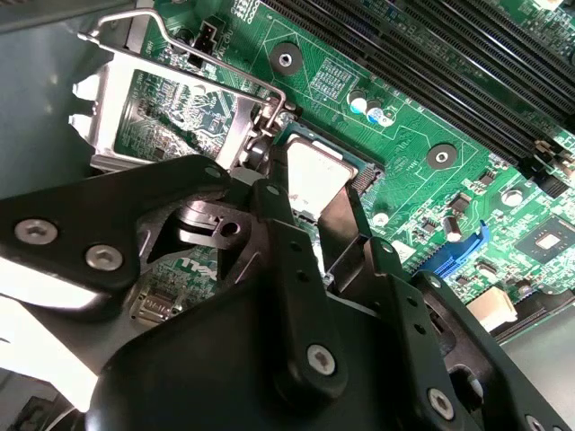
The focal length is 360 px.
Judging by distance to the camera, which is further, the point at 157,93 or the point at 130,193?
the point at 157,93

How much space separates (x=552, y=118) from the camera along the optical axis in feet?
0.420

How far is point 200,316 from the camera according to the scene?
0.069 meters

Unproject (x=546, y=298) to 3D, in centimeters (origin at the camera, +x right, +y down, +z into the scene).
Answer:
(13.2, 4.3, 17.9)

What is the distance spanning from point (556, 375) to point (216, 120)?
247 millimetres

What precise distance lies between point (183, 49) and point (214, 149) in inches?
1.77

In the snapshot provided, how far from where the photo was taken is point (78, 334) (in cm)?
6.2

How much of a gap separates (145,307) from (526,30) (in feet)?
0.730

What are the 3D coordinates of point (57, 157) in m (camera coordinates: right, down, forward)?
(-0.088, -0.022, 0.135)

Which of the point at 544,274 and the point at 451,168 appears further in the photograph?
the point at 544,274

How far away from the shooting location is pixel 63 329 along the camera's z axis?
6.2 centimetres

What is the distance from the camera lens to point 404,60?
12.2 centimetres

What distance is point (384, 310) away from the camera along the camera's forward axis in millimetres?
95

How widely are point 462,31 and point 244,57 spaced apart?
0.246 ft

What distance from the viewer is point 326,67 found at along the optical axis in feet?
0.432

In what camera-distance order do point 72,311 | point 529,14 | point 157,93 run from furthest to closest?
point 157,93
point 529,14
point 72,311

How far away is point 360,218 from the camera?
13.4 centimetres

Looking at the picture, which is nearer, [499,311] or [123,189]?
[123,189]

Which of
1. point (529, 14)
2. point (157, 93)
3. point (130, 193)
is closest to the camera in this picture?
point (130, 193)

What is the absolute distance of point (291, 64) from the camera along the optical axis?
132 mm

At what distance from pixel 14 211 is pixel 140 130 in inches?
3.77

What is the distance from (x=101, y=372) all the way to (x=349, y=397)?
0.044 meters

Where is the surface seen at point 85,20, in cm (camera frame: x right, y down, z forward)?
(-6.0, -5.8, 10.6)
